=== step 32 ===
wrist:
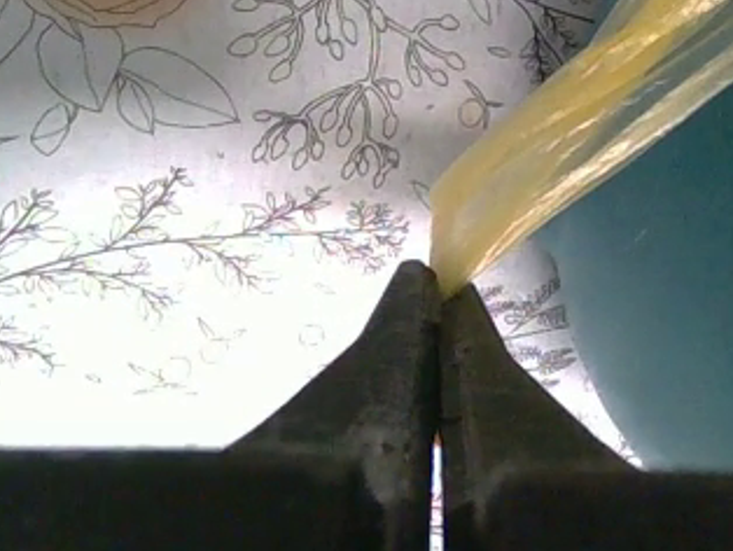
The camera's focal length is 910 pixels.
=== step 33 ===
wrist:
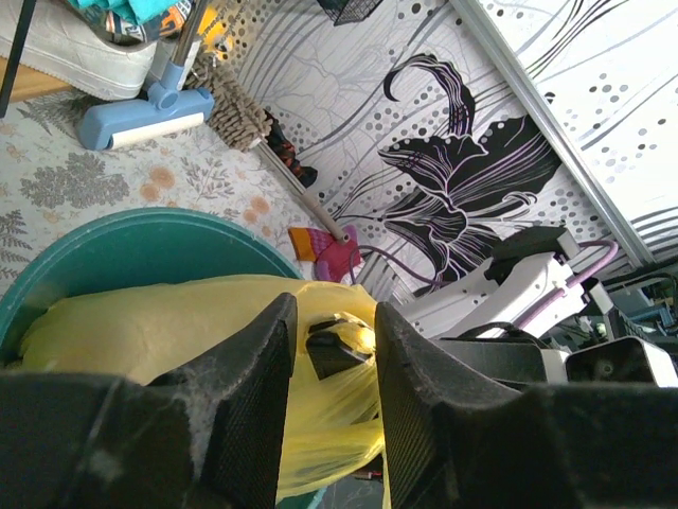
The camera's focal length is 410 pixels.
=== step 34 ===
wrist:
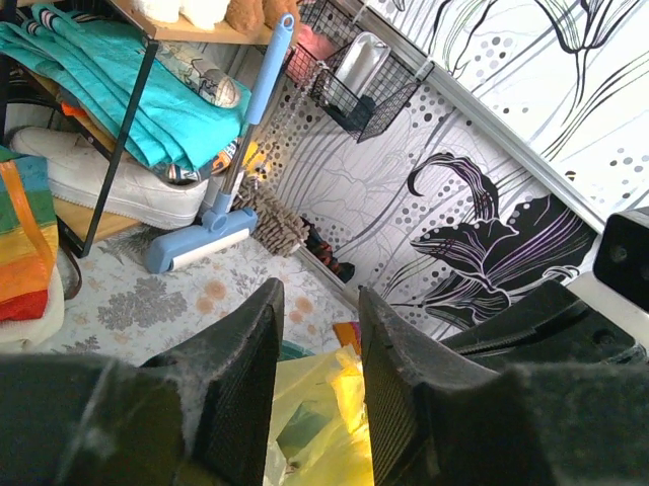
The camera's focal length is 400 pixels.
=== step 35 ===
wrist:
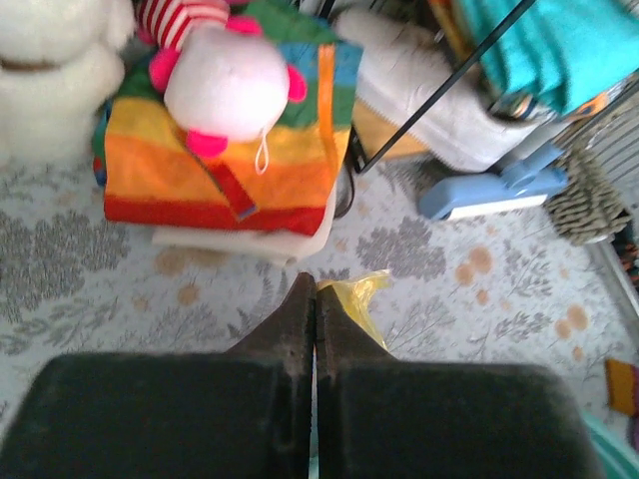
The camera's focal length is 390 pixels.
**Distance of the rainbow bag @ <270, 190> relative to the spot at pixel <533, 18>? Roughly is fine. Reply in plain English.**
About 11 in.

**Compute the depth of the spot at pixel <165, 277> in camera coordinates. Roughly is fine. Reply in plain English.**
It's about 15 in away.

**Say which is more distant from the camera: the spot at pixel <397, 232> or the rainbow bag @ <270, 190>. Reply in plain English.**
The spot at pixel <397, 232> lies farther out.

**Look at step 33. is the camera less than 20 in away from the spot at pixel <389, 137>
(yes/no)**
no

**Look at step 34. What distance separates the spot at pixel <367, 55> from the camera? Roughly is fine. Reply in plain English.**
The spot at pixel <367, 55> sits about 25 in away.

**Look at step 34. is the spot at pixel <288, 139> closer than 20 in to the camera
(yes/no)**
no

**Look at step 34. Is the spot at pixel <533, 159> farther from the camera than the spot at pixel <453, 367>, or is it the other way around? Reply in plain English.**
That would be the spot at pixel <533, 159>.

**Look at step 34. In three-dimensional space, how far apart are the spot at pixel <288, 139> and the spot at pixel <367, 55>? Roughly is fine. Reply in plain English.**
Looks like 14 in.

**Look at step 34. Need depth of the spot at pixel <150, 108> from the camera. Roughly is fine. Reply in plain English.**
19 in from the camera.

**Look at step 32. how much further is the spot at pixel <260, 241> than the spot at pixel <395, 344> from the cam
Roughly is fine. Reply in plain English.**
Depth difference is 4 in.

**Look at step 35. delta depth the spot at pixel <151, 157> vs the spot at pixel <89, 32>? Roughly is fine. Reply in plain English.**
Something like 3 in.

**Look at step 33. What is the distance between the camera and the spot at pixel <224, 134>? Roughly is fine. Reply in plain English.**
About 31 in.

